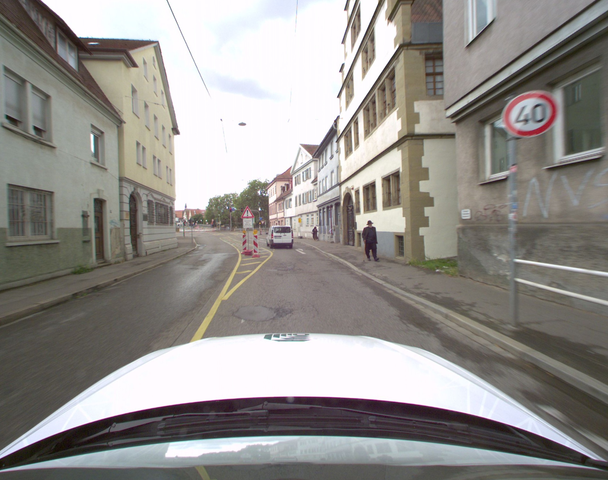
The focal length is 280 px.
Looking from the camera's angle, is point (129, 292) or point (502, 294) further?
point (129, 292)

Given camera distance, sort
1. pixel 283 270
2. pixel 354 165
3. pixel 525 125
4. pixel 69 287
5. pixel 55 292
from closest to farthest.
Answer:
pixel 525 125
pixel 55 292
pixel 69 287
pixel 283 270
pixel 354 165

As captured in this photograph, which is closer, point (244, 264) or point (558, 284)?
point (558, 284)

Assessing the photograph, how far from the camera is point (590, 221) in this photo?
180 inches

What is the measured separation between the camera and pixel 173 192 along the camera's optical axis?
2450 centimetres

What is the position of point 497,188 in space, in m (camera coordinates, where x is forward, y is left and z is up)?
(6.32, -4.15, 1.12)

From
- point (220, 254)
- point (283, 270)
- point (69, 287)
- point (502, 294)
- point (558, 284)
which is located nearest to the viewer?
point (558, 284)

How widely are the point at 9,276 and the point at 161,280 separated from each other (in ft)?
12.5

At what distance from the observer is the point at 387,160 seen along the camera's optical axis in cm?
1213

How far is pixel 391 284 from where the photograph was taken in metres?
7.61

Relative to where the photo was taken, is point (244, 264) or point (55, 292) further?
point (244, 264)

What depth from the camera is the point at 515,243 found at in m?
5.89

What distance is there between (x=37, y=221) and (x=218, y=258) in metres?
8.07

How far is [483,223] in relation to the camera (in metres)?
6.80

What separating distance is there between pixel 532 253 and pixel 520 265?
39cm

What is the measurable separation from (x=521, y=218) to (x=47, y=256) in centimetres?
1284

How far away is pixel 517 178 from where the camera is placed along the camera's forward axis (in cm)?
578

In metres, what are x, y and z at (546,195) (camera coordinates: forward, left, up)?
(5.23, -4.25, 0.78)

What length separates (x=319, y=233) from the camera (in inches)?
1222

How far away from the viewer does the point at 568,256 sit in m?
4.87

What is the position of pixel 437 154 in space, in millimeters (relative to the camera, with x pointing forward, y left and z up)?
(10417, -4820, 3087)

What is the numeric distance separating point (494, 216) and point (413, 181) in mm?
4252

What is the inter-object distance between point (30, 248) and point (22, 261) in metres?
0.48
